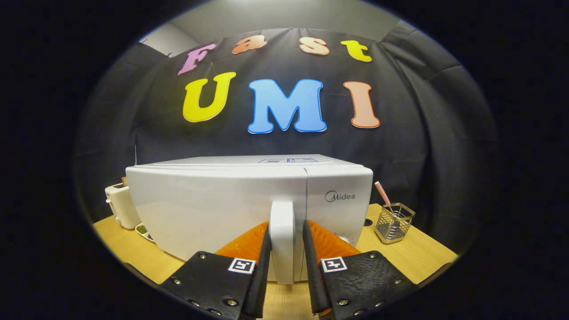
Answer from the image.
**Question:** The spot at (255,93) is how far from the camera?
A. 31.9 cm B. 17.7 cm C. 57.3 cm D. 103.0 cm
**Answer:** C. 57.3 cm

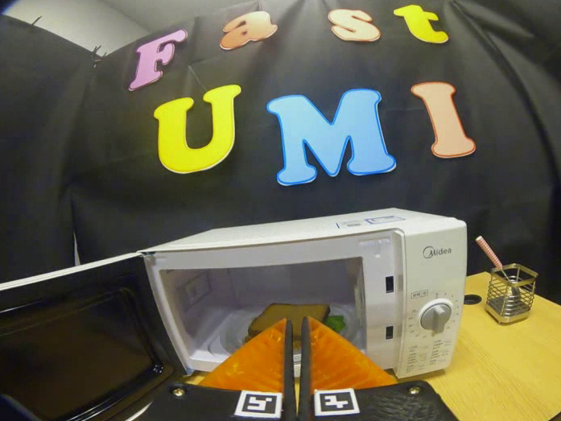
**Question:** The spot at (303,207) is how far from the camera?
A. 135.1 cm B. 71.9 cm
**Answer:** B. 71.9 cm

